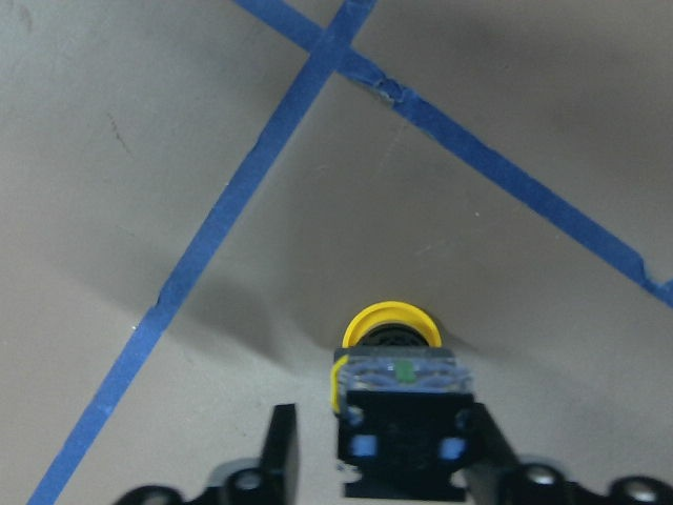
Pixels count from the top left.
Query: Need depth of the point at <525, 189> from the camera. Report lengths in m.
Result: around 0.189 metres
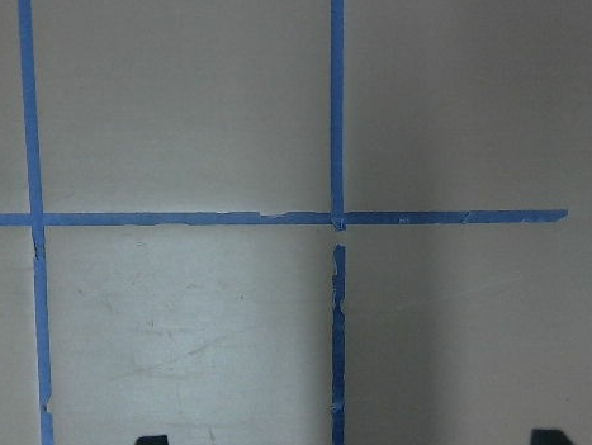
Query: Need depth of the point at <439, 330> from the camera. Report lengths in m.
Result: around 0.483 metres
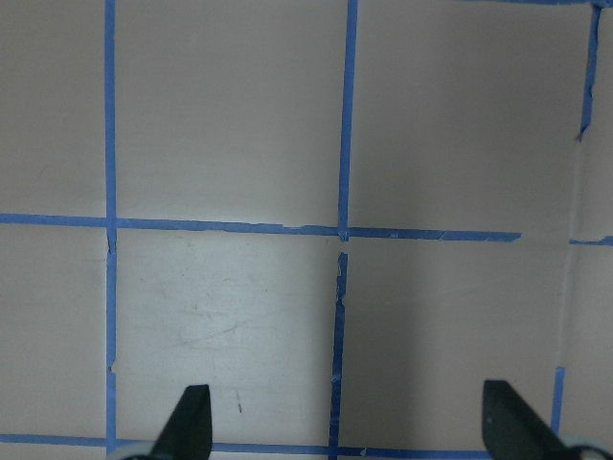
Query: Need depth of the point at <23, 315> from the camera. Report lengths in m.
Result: around 0.469 metres
